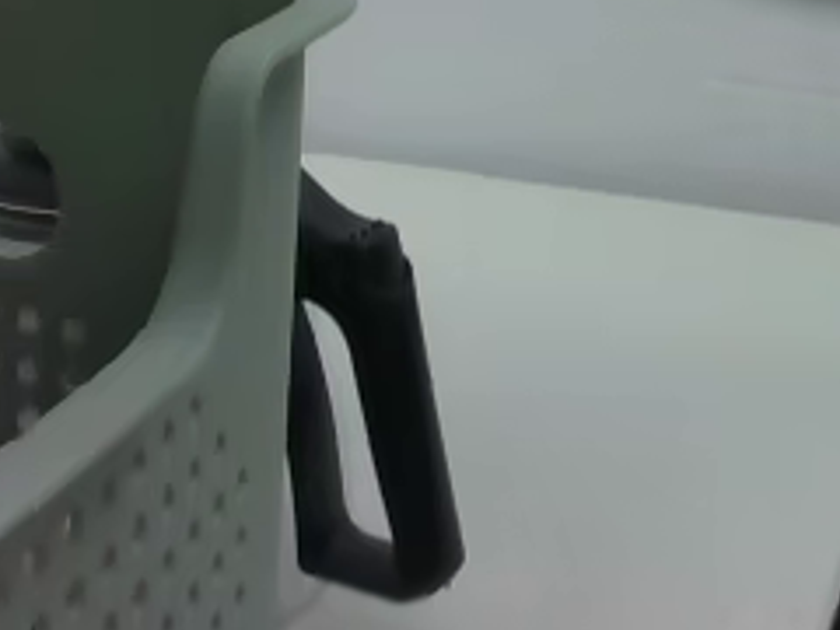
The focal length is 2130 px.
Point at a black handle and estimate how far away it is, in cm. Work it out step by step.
Location: (355, 278)
Edge pixels: (340, 207), (386, 597)
Size in pixels = sqrt((386 - 340)**2 + (597 - 207)**2) = 393 px
Real size ~ 9.5 cm
Distance from the camera = focal length * real size / size in pixels = 2130 * 9.5 / 393 = 51.5 cm
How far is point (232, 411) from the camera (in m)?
0.328
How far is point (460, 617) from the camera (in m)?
0.544
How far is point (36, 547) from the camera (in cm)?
26.4
